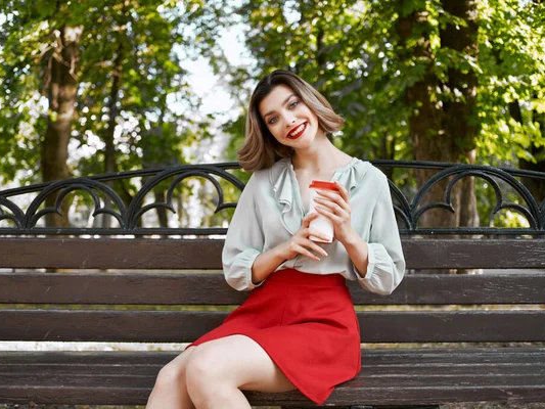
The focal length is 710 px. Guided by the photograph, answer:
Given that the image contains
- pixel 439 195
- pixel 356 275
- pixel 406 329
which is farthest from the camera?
pixel 439 195

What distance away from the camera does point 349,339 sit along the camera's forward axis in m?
2.91

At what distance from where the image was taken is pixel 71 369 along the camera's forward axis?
10.7ft

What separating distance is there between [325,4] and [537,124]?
3.77 metres

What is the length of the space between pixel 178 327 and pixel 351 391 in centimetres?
115

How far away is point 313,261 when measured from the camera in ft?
9.95

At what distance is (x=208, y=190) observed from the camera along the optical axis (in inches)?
1348

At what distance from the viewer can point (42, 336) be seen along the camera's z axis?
3739mm

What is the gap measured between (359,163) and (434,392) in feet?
3.39

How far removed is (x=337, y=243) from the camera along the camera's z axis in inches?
120

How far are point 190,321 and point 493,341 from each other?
1572 millimetres

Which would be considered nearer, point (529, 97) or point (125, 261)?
point (125, 261)

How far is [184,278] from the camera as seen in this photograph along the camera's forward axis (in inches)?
144

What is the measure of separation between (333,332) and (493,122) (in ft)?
18.5

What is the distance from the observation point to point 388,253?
10.1 ft

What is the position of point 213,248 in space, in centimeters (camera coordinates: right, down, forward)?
(-31, 23, 367)

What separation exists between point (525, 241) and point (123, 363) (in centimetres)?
213

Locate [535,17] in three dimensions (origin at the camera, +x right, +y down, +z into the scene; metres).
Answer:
(2.44, -1.73, 6.62)

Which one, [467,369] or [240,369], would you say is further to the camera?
[467,369]

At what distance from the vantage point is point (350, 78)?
34.0 feet

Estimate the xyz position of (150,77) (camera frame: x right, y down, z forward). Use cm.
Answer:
(-238, -249, 1389)

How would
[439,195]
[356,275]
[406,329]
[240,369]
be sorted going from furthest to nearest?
[439,195]
[406,329]
[356,275]
[240,369]
